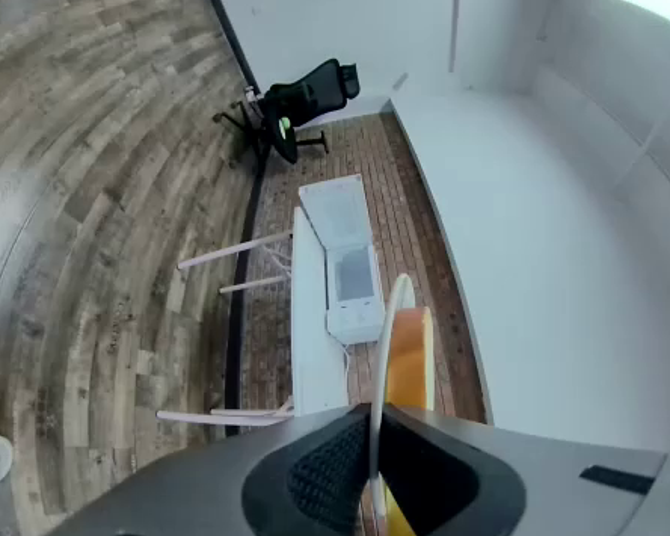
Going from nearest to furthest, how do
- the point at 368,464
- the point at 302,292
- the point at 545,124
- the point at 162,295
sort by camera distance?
the point at 368,464
the point at 302,292
the point at 162,295
the point at 545,124

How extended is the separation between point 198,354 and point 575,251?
2270 millimetres

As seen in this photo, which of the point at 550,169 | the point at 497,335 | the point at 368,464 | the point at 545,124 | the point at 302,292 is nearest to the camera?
the point at 368,464

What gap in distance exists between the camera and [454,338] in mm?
1051

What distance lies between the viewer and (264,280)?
1.383 meters

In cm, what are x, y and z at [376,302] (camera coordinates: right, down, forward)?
(17.0, 14.4, 92.3)

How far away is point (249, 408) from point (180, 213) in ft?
3.882

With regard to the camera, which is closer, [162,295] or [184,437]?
[184,437]

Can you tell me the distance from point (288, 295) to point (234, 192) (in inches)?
40.11

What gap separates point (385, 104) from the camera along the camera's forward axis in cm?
226.3

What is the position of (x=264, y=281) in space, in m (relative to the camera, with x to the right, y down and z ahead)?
(-0.428, 0.078, 1.382)

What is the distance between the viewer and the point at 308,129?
2.466 meters

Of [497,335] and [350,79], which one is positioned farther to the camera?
[350,79]

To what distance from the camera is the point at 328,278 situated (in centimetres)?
107.4

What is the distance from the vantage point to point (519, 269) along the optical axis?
0.983m

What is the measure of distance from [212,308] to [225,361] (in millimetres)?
336

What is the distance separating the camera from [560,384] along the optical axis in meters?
0.653

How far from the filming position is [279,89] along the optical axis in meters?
1.657

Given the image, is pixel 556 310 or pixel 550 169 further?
pixel 550 169

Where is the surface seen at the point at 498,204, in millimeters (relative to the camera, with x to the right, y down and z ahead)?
(1024, -433, 1212)

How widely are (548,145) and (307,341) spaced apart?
243.2cm

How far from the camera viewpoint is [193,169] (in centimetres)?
137.2

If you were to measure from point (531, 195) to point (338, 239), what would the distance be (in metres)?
1.347
